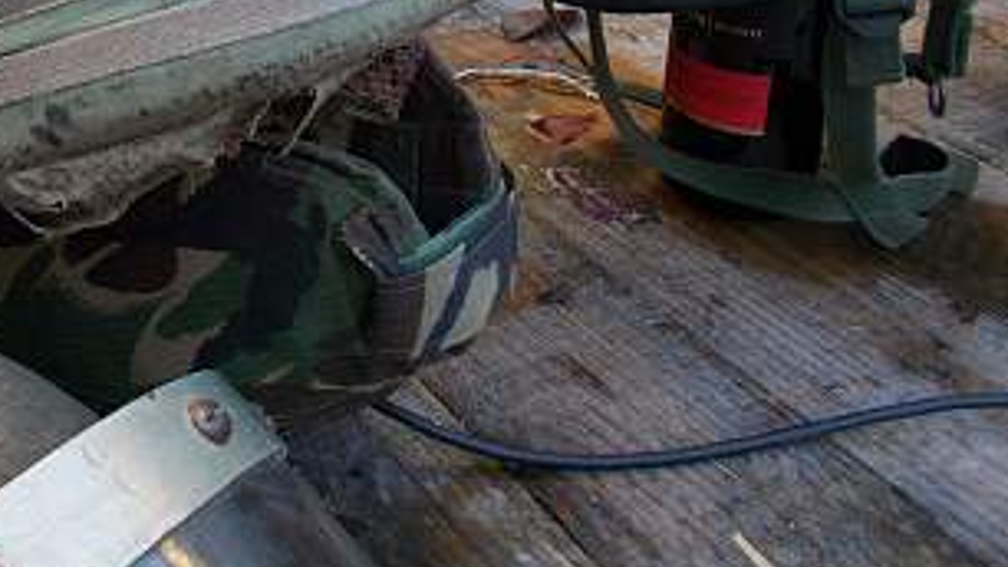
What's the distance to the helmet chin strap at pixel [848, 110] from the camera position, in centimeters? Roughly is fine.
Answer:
80
